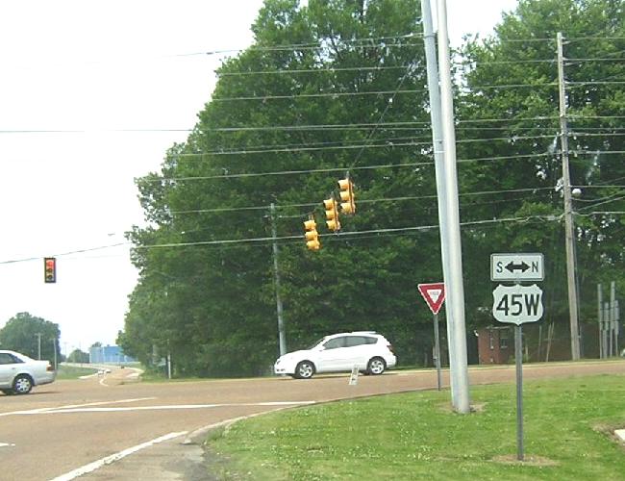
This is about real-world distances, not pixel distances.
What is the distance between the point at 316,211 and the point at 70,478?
3471 centimetres

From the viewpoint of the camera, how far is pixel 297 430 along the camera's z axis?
1566 cm

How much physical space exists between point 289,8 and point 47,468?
39143 mm

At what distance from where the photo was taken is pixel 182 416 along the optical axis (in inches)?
802

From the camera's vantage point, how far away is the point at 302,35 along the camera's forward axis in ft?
154

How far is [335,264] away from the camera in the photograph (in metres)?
45.9

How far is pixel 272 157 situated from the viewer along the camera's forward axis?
46688 mm

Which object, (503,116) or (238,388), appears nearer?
(238,388)

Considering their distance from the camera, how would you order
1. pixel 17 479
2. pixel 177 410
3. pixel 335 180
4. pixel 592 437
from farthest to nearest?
1. pixel 335 180
2. pixel 177 410
3. pixel 592 437
4. pixel 17 479

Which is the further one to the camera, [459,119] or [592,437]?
[459,119]

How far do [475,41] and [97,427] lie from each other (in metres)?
38.3

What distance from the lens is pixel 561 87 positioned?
42.7 meters

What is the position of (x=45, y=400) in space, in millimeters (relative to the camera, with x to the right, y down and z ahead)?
(-7485, 4491, 26484)

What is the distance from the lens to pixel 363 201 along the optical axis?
45.3 meters

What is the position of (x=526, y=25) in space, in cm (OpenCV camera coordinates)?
(1137, -1142, 5016)

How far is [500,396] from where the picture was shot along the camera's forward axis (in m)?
20.2

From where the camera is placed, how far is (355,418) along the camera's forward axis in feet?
56.1

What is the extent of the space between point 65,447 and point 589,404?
9.64 m

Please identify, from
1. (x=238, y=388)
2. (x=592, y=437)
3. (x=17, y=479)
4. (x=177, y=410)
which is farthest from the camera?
(x=238, y=388)

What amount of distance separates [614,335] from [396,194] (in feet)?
41.2

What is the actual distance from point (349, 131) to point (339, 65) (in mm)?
3778

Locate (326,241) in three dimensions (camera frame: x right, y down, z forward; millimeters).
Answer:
(689, 71, 46656)
